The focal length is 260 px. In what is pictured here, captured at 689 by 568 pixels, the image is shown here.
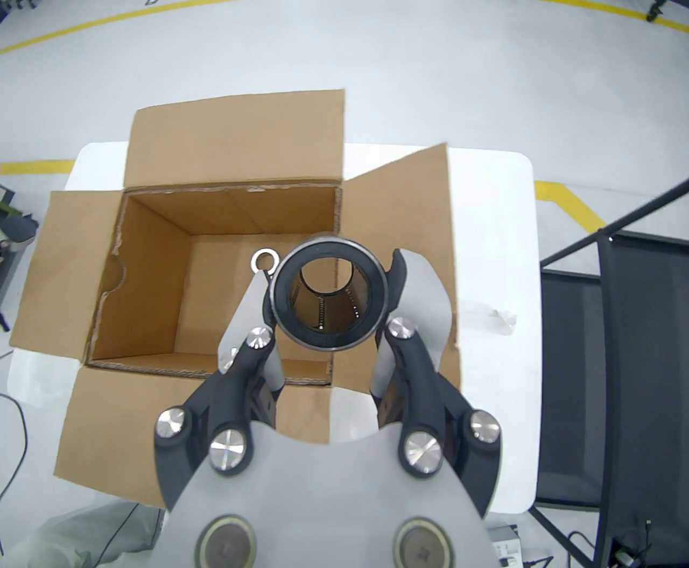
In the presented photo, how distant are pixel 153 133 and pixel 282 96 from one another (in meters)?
0.186

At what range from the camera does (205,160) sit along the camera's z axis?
325 mm

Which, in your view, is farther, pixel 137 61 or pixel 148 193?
pixel 137 61

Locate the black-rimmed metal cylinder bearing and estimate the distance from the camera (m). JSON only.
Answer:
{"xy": [280, 294], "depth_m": 0.106}

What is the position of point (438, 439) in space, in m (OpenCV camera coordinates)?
(0.025, 0.038, 0.058)

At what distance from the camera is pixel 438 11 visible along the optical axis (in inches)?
55.31

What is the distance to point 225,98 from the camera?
1.082 feet

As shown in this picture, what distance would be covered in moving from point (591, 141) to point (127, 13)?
344.7 centimetres

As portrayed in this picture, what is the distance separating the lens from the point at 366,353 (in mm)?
253

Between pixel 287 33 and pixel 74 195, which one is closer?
pixel 74 195

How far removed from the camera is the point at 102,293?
314 mm

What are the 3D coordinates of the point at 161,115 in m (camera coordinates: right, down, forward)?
(-0.239, -0.224, 0.338)

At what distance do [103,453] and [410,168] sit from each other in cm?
43.4

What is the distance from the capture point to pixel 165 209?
15.17 inches

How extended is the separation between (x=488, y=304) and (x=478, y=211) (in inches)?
6.65

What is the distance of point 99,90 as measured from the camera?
5.453 ft

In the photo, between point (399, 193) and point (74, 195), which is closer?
point (399, 193)

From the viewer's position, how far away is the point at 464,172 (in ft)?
1.534
